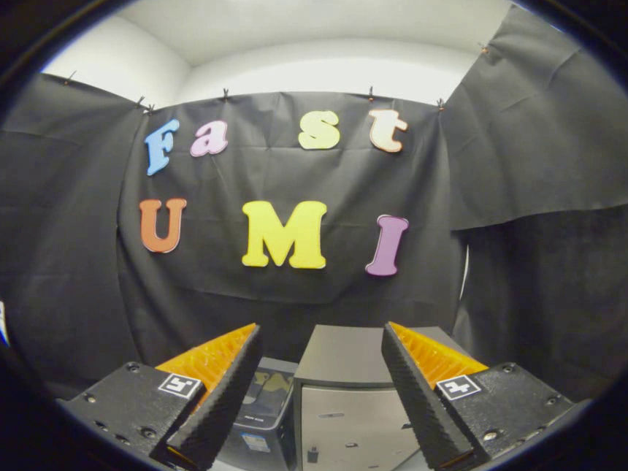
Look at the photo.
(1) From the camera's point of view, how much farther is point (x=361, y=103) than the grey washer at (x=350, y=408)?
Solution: 64.4 cm
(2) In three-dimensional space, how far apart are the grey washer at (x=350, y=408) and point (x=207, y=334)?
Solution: 92.3 cm
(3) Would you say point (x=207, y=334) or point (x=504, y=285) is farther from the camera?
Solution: point (x=207, y=334)
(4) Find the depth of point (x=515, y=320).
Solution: 50.6 cm
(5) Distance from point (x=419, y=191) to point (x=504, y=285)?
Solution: 58.3 cm
